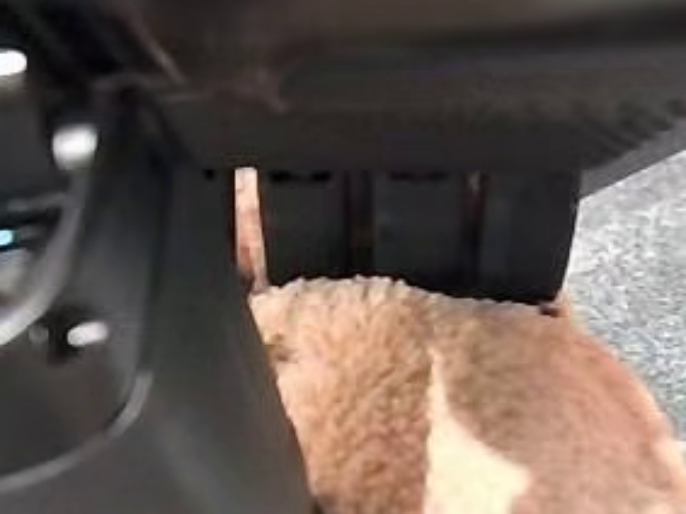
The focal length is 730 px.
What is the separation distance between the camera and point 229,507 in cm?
8.7

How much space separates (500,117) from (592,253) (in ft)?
1.57

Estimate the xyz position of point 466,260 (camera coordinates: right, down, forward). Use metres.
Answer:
(0.020, 0.001, 0.117)

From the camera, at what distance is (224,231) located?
0.09 metres

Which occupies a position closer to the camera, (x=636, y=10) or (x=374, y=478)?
(x=636, y=10)

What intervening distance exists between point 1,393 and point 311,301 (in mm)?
50

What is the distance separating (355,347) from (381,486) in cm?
2.1

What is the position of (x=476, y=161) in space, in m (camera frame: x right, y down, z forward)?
(0.016, -0.011, 0.091)

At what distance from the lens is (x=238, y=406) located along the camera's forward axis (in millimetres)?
91

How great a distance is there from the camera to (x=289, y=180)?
109 millimetres

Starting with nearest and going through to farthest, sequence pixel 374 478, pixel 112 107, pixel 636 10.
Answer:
pixel 636 10, pixel 112 107, pixel 374 478

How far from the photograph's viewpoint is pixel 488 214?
0.11 meters

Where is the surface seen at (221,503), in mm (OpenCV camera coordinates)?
(-15, 30, 86)

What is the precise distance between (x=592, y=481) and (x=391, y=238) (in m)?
0.05

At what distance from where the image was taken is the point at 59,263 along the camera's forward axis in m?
0.07

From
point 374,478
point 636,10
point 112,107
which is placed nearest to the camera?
point 636,10

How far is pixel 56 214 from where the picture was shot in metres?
0.07

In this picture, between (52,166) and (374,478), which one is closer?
(52,166)

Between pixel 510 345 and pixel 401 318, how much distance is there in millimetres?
17

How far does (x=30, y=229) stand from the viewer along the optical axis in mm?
74

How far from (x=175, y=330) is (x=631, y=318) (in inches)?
18.57

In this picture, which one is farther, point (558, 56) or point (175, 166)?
point (175, 166)

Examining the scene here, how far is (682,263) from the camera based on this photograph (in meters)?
0.50
